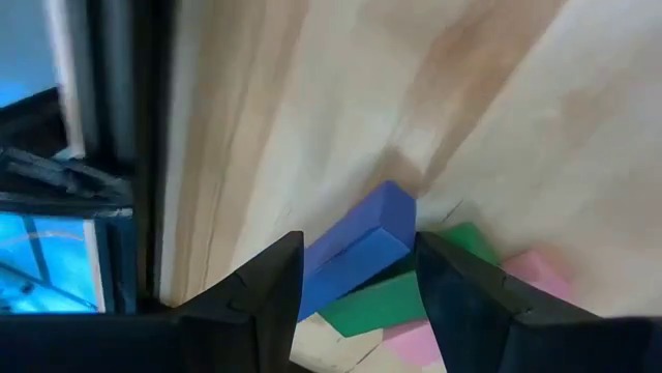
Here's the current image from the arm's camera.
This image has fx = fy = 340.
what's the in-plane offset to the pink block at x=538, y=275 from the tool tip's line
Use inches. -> right: 2.4 inches; down: 0.5 inches
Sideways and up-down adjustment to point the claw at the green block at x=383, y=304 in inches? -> right: 0.3 inches; down: 1.0 inches
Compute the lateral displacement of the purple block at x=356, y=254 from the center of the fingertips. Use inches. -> left: 0.1 inches
